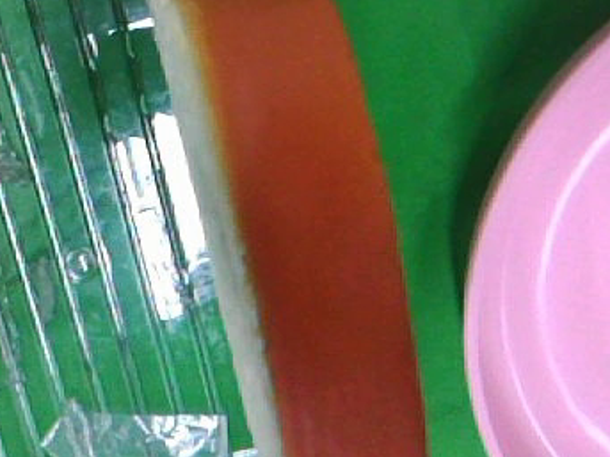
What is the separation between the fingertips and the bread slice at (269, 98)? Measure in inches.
1.6 inches.
